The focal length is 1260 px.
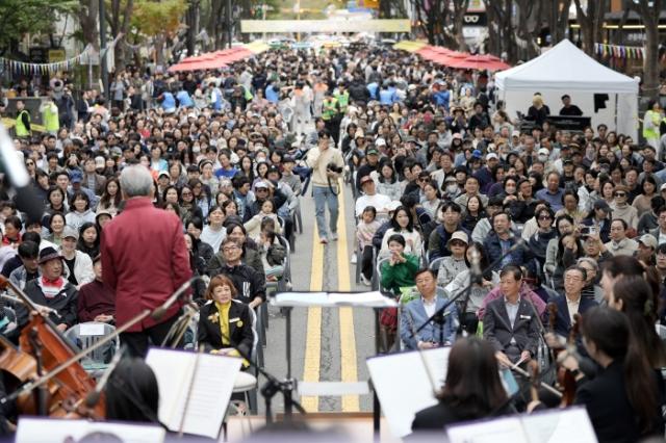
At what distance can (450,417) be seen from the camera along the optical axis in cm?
594

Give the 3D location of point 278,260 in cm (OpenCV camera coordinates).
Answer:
(-62, 44, 1426)

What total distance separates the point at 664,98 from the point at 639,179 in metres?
17.2

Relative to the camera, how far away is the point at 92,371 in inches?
364

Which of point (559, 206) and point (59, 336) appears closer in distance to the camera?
point (59, 336)

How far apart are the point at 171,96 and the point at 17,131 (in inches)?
352

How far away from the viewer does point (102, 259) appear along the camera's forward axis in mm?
8312

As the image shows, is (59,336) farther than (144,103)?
No

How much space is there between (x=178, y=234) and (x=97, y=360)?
2.44 metres

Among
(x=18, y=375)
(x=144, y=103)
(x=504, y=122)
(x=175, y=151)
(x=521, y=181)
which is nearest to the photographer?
(x=18, y=375)

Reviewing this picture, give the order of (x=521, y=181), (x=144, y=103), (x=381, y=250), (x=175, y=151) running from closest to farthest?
1. (x=381, y=250)
2. (x=521, y=181)
3. (x=175, y=151)
4. (x=144, y=103)

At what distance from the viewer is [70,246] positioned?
12.6 m

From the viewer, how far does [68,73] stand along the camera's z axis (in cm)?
4697

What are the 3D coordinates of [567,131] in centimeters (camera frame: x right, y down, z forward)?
(497, -191, 2662)

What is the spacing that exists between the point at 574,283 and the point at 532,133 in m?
14.5

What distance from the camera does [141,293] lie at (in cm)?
816

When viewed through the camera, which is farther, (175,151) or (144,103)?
(144,103)

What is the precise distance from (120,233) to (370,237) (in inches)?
301

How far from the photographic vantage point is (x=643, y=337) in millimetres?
7000

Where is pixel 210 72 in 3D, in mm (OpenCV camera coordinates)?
(-5570, -6803, 57281)

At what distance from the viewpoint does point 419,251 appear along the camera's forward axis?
45.3ft

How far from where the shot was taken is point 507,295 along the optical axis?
10.6 meters

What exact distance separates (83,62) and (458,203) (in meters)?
29.8
